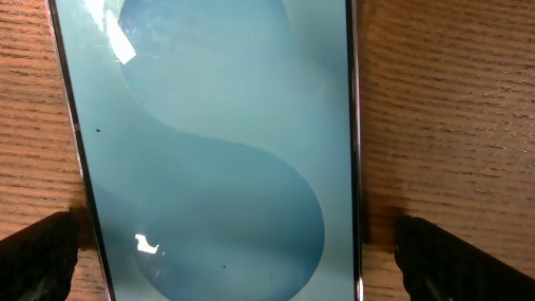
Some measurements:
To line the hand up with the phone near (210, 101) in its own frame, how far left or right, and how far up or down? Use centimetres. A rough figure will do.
Left by 1 centimeter / up by 4 centimeters.

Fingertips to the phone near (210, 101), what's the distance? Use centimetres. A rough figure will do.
Approximately 4 centimeters.

